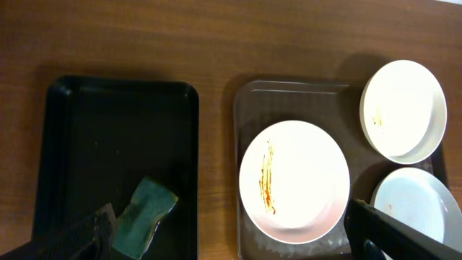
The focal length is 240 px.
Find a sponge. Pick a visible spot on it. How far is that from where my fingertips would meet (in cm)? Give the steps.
Where the fingertips would meet: at (229, 213), depth ≈ 9.5 cm
Sponge: at (153, 201), depth ≈ 30.4 cm
Forward = object depth - fingertip depth = 30.4 - 9.5 = 20.9 cm
Right of the fingertips ≈ -10.1 cm
Down from the fingertips ≈ 5.9 cm
Total distance = √(forward² + right² + down²) = √(20.9² + (-10.1)² + 5.9²) = 24.0 cm
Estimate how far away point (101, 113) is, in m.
0.333
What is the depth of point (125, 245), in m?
0.286
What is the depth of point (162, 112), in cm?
35.2
